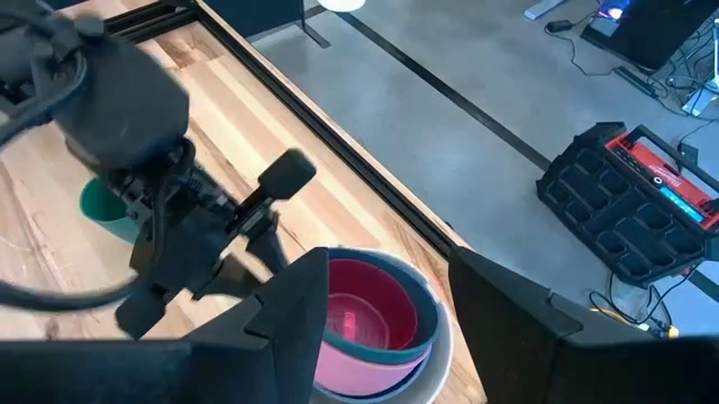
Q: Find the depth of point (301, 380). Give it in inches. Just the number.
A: 2.9
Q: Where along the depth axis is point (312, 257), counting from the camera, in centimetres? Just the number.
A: 9.6
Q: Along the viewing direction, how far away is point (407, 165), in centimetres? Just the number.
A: 164.4
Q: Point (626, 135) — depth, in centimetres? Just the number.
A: 124.0
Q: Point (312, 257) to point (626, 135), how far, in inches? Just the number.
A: 58.7
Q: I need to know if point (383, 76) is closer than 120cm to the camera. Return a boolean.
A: false
